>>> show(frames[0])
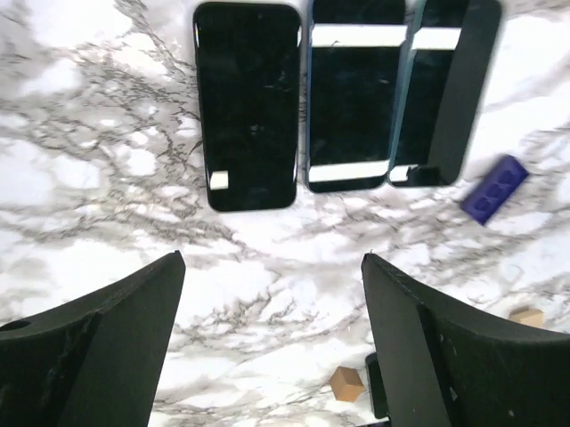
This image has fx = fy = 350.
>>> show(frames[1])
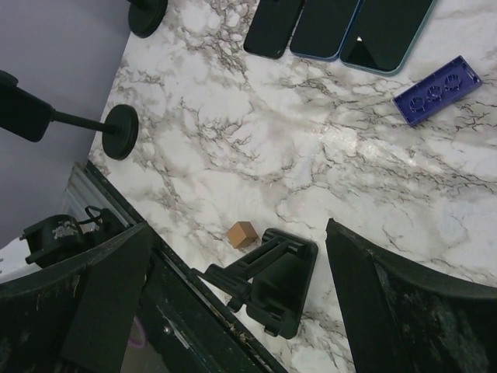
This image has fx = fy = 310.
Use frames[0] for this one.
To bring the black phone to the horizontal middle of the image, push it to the left.
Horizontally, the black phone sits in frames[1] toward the right.
